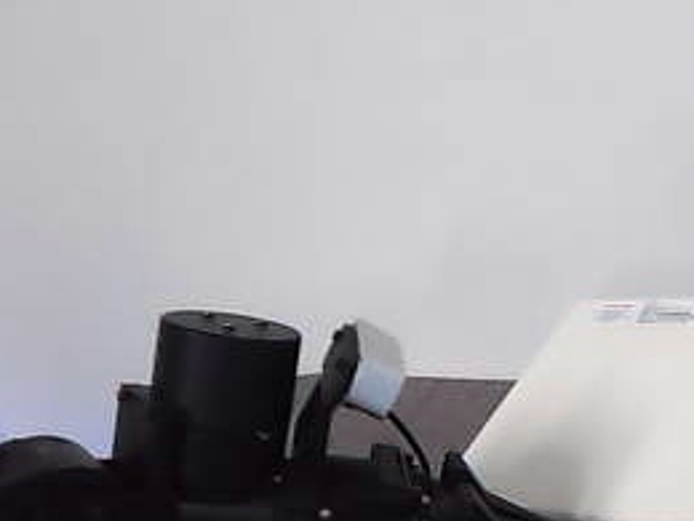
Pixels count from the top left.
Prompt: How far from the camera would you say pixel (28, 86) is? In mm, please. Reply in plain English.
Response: Pixel (28, 86) lies at roughly 1303mm from the camera.

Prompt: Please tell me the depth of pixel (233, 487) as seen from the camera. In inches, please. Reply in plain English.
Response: Pixel (233, 487) is at a depth of 20.9in.

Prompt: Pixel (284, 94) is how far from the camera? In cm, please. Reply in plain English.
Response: The distance from the camera to pixel (284, 94) is 110.7cm.

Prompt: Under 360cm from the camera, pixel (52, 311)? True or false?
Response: true

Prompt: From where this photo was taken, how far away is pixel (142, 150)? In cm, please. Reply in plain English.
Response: From the lens, pixel (142, 150) is about 126.1cm away.

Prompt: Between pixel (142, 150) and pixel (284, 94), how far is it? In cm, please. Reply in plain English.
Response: Measured point to point, pixel (284, 94) and pixel (142, 150) are 21.7cm apart.

